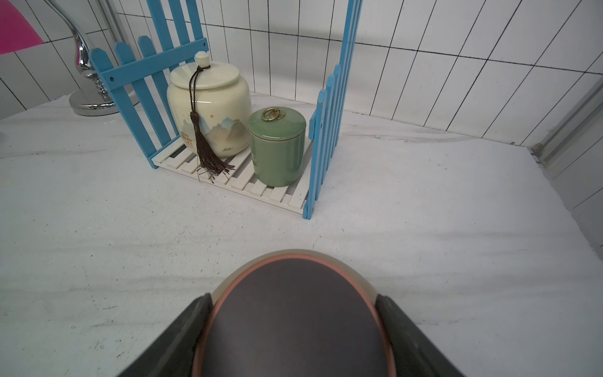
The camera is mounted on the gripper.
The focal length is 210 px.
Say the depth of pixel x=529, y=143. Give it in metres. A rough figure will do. Depth: 0.47 m.
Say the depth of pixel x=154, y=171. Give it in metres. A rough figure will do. Depth: 0.37 m.
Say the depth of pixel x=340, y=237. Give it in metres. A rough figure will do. Depth: 0.29 m.
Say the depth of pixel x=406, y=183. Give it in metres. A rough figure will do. Depth: 0.37 m.
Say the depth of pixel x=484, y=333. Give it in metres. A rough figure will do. Depth: 0.22 m.
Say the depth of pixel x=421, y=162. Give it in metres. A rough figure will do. Depth: 0.42 m.
